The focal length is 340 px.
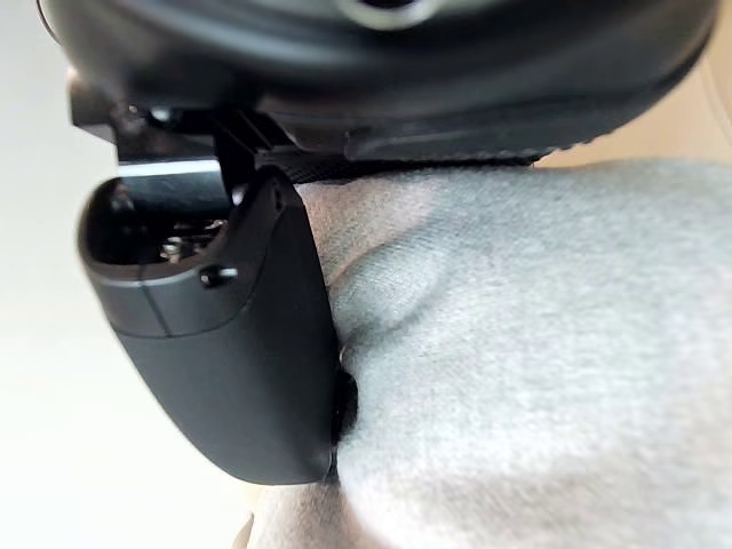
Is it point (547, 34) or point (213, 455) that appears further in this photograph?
point (213, 455)

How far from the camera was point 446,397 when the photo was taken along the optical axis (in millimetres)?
69

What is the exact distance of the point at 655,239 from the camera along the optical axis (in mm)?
62

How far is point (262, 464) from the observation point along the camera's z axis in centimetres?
7.2

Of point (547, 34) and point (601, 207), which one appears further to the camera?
point (601, 207)

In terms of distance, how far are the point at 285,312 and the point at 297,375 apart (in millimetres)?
13

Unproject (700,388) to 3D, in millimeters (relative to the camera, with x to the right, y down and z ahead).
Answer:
(50, 16, 52)

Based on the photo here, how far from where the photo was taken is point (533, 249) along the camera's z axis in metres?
0.072

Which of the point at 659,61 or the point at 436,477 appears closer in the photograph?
the point at 659,61

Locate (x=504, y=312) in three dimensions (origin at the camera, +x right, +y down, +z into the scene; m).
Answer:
(0.027, 0.007, 0.069)

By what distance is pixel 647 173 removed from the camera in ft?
0.217

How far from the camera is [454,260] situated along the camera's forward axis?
2.98 inches

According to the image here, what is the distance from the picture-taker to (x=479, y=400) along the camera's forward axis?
65mm

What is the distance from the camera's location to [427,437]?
0.223 ft

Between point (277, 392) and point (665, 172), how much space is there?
0.277ft

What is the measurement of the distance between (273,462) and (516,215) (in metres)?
0.074

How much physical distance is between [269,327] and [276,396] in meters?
0.014

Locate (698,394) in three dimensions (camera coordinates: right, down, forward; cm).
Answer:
(4.9, 1.7, 5.1)

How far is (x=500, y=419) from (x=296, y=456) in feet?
0.137

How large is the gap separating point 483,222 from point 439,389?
0.037 meters

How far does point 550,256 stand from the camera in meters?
0.070
